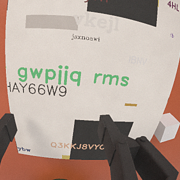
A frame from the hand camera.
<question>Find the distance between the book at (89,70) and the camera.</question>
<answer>~10.9 cm</answer>
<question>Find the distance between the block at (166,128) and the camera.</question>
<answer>~14.6 cm</answer>
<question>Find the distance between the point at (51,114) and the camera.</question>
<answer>~12.1 cm</answer>
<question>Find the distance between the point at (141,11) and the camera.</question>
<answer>~9.6 cm</answer>
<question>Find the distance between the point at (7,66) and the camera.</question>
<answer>~9.8 cm</answer>
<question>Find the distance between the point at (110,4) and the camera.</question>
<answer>~9.1 cm</answer>
